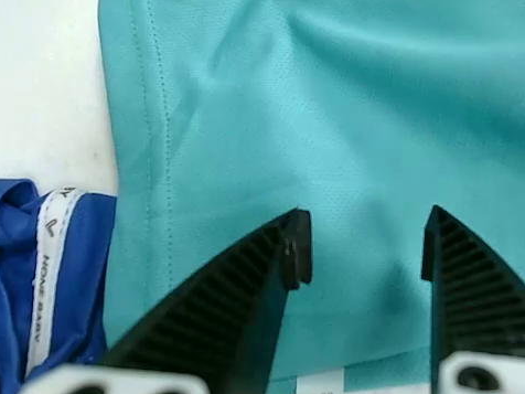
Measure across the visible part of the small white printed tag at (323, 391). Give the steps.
True size ≈ 1.4 cm
Edges: (296, 391), (343, 391)
Apparent size = 343 - 296 = 47 px
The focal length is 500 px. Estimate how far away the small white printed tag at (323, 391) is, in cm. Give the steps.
Distance = focal length × true size / apparent size = 500 × 1.4 / 47 = 14.9 cm
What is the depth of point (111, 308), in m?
0.153
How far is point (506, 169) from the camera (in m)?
0.155
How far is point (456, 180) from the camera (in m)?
0.157
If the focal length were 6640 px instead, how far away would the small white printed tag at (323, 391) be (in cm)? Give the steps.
Distance = focal length × true size / apparent size = 6640 × 1.4 / 47 = 197.8 cm
